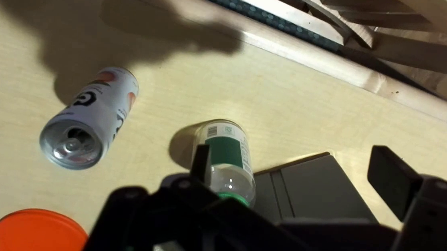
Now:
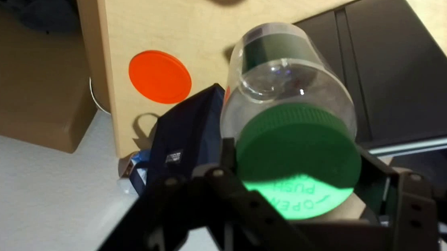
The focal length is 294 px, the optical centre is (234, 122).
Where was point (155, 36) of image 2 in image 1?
[40, 192]
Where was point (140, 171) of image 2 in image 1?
out of view
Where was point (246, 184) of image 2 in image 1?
moved
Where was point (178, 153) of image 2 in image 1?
out of view
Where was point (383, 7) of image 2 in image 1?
[325, 181]
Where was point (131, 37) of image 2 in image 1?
[3, 193]
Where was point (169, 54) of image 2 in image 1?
[59, 213]
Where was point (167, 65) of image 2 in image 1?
[54, 227]
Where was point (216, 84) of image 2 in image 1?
hidden
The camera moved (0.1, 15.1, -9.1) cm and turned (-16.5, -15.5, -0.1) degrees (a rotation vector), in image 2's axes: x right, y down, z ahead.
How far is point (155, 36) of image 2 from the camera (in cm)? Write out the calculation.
Same point in image 1: (40, 192)
Lens distortion: small
Corrected for the turn = (40, 192) rotated by (16.5, 15.5, 0.1) degrees = (142, 102)
Shift in y = 102 - 36 = 66 px
Pixels from centre = 102 - 122 = -20 px
Depth = (focal length * move down - pixels from centre * move ahead) / shift = (294 * 15.1 - (-20) * (-9.1)) / 66 = (4439.4 - 182) / 66 = 4257.4 / 66 = 64.5 cm
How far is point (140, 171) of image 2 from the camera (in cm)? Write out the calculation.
Same point in image 1: out of view, so can't triangulate
Estimated depth ~ 75.2 cm
